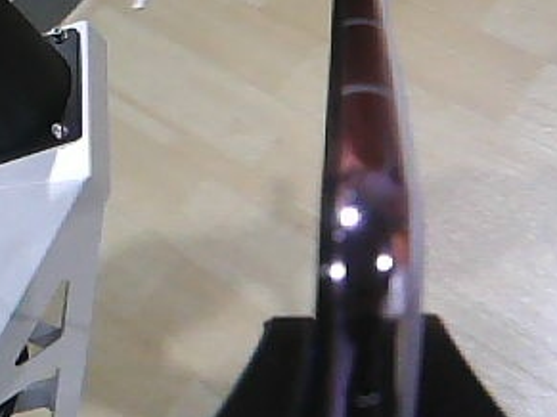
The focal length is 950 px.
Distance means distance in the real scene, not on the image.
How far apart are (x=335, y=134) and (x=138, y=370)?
4.213 feet

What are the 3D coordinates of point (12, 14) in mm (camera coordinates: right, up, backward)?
(-127, 94, -468)

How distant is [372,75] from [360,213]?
0.079 feet

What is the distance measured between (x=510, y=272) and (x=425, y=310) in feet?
0.395

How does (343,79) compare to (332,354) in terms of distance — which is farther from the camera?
(343,79)

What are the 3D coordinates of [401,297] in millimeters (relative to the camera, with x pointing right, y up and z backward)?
(12, -9, -96)

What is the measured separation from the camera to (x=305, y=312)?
1299 mm

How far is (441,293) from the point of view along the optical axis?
124.6cm

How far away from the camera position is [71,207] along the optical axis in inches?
21.21

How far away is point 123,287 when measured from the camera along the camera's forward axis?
143.1 cm

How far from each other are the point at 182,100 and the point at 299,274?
1.319ft

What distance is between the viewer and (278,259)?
4.441 feet

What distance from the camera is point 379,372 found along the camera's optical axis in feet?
0.302

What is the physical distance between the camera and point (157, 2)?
170.2 centimetres

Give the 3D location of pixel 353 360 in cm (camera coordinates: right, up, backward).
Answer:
(0.8, -1.5, -9.6)

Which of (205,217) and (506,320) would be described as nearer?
(506,320)

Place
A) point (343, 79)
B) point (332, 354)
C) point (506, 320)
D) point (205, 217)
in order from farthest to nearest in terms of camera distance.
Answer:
point (205, 217), point (506, 320), point (343, 79), point (332, 354)

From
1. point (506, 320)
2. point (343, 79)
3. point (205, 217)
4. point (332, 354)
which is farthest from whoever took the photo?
point (205, 217)

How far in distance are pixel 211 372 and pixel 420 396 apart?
4.051 ft

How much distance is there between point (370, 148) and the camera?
10.6 centimetres

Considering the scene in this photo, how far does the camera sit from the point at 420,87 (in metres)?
1.410

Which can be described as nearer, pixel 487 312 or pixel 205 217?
pixel 487 312

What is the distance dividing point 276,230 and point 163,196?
0.691 ft
